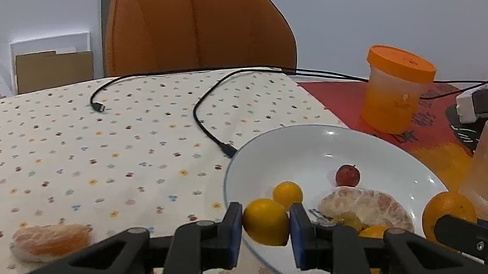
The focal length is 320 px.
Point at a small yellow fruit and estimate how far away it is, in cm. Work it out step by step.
Pixel: (265, 218)
Edge pixels: (266, 198), (266, 244)
Span in the image = 244 - 198 = 46 px
Real span ≈ 2.1 cm
Depth = focal length · real span / span in the image = 320 · 2.1 / 46 = 14.6 cm
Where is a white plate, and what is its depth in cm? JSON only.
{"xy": [307, 156], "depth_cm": 32.0}
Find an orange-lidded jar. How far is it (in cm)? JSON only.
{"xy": [400, 76], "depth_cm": 38.4}
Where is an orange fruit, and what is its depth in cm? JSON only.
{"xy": [444, 203], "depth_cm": 18.6}
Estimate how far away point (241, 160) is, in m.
0.270
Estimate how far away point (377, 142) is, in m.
0.326
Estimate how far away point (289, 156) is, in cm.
30.9
